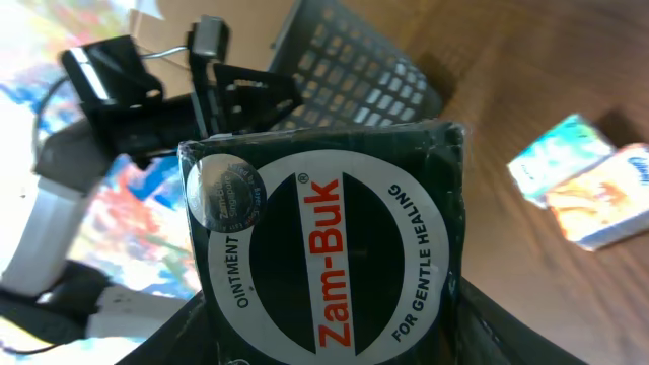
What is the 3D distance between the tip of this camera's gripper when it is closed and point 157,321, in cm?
49.8

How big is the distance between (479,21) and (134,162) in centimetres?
56.5

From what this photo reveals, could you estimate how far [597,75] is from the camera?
0.32 metres

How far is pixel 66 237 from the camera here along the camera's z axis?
0.40 meters

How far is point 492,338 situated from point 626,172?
10.51 inches

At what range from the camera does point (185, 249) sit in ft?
3.97

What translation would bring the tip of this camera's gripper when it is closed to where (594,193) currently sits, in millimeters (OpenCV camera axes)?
(213, -25, 159)

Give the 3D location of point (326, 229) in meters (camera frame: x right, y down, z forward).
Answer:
(0.001, 0.011, 0.075)

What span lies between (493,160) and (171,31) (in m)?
0.78

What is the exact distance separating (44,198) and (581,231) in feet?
1.73

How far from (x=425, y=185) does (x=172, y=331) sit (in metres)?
0.06

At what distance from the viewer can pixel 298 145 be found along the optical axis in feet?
0.24

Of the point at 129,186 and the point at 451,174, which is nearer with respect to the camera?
the point at 451,174

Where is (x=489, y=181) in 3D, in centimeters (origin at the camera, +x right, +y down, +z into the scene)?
(20.0, 0.1, 39.1)

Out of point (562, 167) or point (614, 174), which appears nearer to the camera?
point (614, 174)

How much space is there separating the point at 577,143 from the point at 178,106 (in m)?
0.39

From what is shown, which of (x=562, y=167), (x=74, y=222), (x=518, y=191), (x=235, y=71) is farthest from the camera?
(x=74, y=222)

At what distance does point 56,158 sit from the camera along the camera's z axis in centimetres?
34.9

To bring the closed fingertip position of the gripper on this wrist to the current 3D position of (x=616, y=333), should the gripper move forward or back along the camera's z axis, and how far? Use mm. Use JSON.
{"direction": "forward", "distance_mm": 138}

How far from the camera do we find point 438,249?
0.250 ft

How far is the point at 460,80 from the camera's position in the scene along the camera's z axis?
527mm

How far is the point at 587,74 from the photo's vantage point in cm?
33.1

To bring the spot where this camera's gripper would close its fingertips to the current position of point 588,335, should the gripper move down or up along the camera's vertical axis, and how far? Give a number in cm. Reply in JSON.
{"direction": "down", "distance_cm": 8.1}

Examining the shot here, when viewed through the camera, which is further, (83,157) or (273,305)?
(83,157)

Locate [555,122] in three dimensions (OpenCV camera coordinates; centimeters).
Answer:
(24.5, -6.2, 34.3)

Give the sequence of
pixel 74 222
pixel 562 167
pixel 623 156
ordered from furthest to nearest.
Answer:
pixel 74 222 → pixel 562 167 → pixel 623 156

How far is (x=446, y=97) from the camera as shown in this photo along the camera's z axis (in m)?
0.54
